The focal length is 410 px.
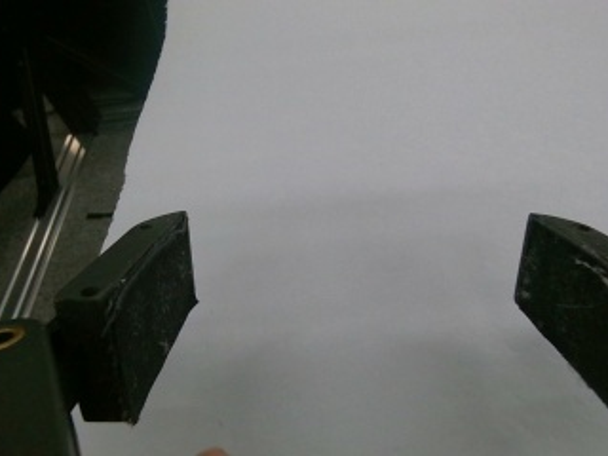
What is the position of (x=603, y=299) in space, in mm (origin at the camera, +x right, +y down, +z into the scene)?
(52, 12, 70)

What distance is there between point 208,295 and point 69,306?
0.080 metres

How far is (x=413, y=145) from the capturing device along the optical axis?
174 mm

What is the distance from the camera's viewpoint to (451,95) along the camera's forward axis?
190 mm

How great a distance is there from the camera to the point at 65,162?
4.488ft

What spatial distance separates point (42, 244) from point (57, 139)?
1.360 feet

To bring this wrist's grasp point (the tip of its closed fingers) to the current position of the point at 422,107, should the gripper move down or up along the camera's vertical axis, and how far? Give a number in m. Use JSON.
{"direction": "up", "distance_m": 0.057}

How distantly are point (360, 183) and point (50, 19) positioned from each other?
4.292ft

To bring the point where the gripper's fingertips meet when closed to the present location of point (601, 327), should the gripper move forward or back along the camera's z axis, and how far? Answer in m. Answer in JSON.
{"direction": "back", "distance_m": 0.041}

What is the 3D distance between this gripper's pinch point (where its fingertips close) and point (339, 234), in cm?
4.1

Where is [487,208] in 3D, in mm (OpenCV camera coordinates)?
(68, -7, 151)

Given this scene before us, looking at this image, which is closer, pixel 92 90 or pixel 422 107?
pixel 422 107

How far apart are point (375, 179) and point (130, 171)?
0.107 metres

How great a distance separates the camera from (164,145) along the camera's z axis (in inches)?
7.42

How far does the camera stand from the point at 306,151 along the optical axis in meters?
0.179

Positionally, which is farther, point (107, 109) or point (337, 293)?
point (107, 109)

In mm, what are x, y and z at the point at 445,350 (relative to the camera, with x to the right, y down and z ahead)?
(43, 37, 123)

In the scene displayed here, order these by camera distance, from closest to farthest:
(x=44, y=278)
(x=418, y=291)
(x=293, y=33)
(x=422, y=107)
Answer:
1. (x=418, y=291)
2. (x=422, y=107)
3. (x=293, y=33)
4. (x=44, y=278)

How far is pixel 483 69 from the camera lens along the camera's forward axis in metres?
0.199

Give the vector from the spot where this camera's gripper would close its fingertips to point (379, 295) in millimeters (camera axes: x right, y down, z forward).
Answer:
(12, 20, 25)

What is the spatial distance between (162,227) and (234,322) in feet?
0.179

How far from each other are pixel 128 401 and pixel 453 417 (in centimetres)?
8.5

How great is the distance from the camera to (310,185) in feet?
0.550

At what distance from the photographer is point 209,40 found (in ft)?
0.783

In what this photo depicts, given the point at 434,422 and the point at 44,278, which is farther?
the point at 44,278

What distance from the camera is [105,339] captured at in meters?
0.067

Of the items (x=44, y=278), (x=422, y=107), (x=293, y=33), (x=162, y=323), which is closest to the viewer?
(x=162, y=323)
